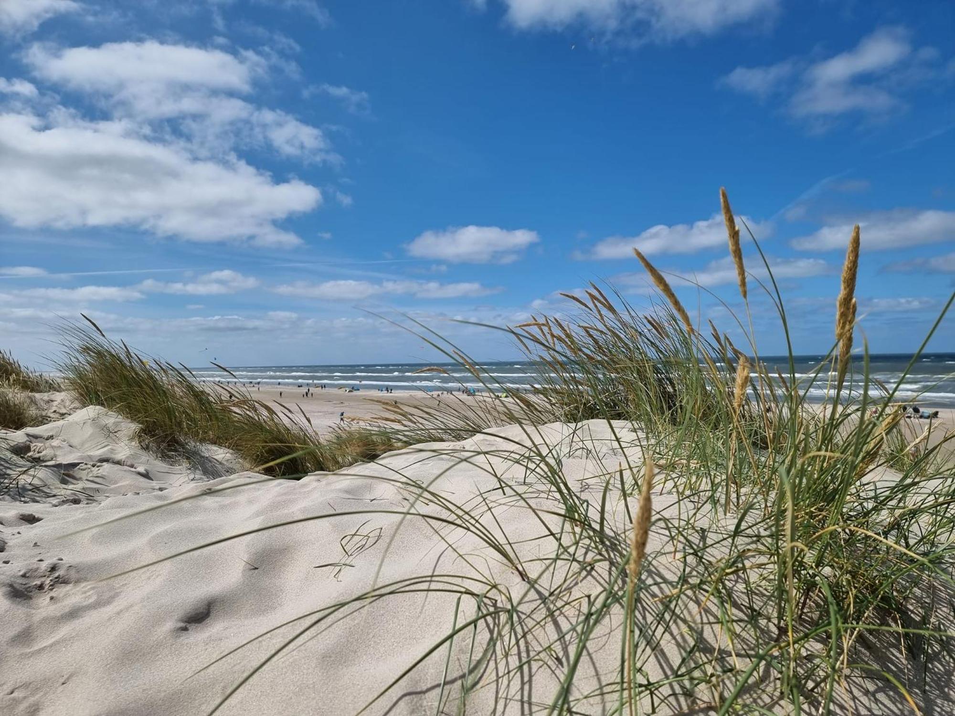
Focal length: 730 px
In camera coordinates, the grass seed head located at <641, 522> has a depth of 93.6 centimeters.
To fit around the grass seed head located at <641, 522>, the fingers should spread 2.1 centimeters.
